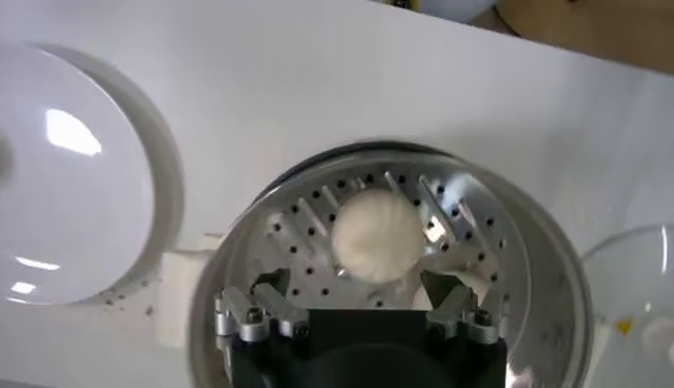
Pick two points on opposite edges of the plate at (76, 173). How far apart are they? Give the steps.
Actual size ≈ 29.1 cm
Edge pixels: (77, 69), (77, 299)
Size in pixels = 299 - 69 = 230 px
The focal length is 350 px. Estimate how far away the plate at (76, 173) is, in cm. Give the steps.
Distance = focal length · actual size / size in pixels = 350 · 29.1 / 230 = 44.3 cm
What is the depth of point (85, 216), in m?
0.443
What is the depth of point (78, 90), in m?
0.397
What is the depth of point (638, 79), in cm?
42.3
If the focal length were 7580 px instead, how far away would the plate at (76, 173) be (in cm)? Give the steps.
Distance = focal length · actual size / size in pixels = 7580 · 29.1 / 230 = 959.0 cm
